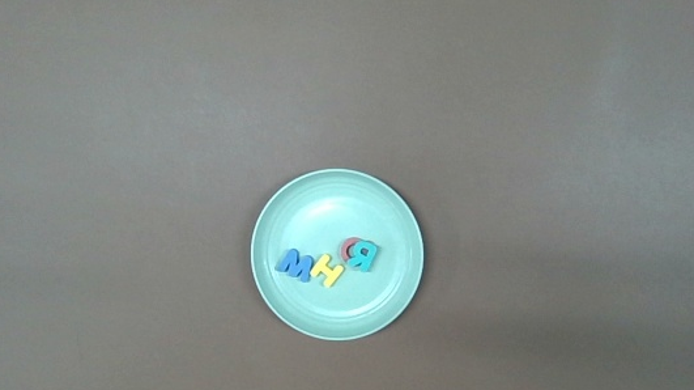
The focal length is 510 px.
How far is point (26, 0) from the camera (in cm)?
59.2
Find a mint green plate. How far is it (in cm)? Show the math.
Position in the image: (314, 207)
Opposite edges: (276, 193), (399, 316)
Size in the image = √((399 - 276)² + (316 - 193)²) = 174 px
Actual size ≈ 20.1 cm
Distance from the camera = focal length · actual size / size in the image = 510 · 20.1 / 174 = 58.9 cm
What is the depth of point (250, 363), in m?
0.636
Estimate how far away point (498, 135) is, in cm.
57.9
